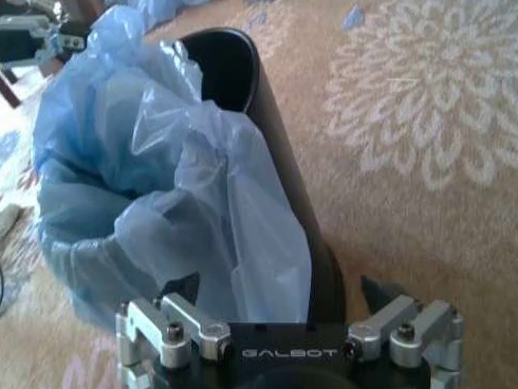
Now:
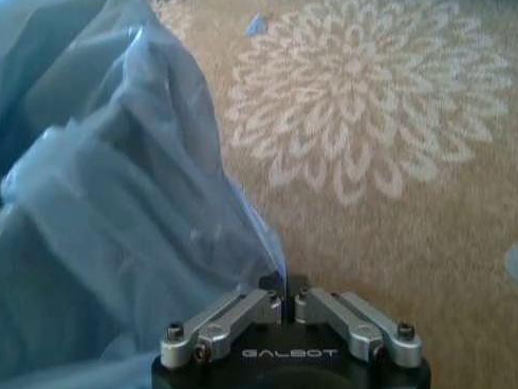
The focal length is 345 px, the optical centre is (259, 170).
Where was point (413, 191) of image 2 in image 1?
[506, 178]
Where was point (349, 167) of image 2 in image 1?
[438, 154]
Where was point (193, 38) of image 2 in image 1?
[295, 36]
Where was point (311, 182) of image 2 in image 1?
[400, 168]
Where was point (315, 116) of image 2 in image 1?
[407, 105]
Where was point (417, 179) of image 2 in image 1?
[511, 166]
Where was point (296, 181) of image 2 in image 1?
[385, 167]
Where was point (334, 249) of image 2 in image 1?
[418, 230]
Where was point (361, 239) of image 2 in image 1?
[445, 222]
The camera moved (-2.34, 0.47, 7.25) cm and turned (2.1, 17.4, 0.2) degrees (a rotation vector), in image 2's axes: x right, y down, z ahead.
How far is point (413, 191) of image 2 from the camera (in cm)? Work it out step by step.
In image 1: (506, 178)
Lens distortion: small
Without the rotation = (506, 178) rotated by (-2.1, -17.4, -0.2) degrees = (373, 188)
Parallax in x = 373 − 413 = -40 px
Pixels from centre = 373 − 259 = 114 px
Depth = (focal length × move right − pixels from centre × move ahead) ÷ parallax = (345 × (-2.34) − 114 × 7.25) ÷ (-40) = (-807.3 − 826.5) ÷ (-40) = -1633.8 ÷ (-40) = 40.8 cm
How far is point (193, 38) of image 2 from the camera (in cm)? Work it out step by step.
In image 1: (295, 36)
Lens distortion: small, but non-square pixels can throw off triangulation
Depth by eye ≈ 76.6 cm
